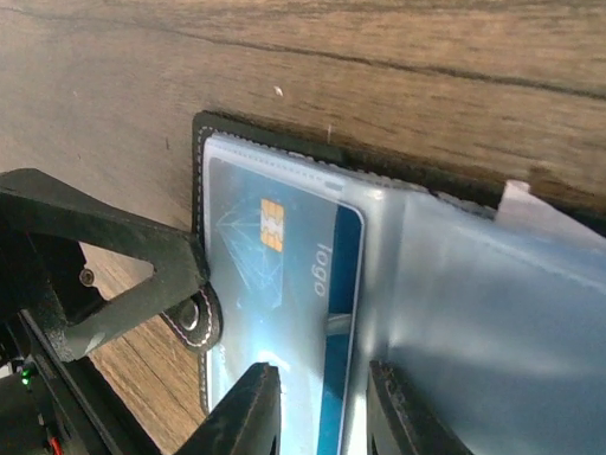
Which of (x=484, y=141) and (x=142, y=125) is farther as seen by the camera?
(x=142, y=125)

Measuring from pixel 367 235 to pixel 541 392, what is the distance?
0.122ft

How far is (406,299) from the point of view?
8.1cm

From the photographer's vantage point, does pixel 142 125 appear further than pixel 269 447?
Yes

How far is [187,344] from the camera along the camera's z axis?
0.144 m

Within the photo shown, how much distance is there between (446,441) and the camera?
2.44 inches

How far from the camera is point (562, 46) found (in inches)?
2.44

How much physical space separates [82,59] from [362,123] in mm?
149

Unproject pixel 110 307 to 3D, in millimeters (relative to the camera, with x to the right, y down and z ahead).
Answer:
(-59, 25, 144)

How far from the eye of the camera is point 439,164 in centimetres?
8.0

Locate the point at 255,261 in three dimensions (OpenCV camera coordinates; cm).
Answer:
(-1.2, 0.8, 11.3)

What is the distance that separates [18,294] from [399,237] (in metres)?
0.137

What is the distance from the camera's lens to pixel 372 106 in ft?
0.289

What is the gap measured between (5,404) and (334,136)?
0.334m

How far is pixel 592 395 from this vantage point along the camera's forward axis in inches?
2.35

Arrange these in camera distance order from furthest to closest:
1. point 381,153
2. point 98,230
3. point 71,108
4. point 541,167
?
point 71,108 → point 98,230 → point 381,153 → point 541,167

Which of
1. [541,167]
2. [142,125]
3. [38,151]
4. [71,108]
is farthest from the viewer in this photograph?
[38,151]

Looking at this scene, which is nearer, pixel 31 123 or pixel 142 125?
pixel 142 125

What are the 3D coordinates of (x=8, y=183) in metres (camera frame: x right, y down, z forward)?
(-0.091, -0.014, 0.144)

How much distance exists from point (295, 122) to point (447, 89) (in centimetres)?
3.8

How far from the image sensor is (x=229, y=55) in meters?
0.117

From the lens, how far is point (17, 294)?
0.156 meters

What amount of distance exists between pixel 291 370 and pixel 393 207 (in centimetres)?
5.1
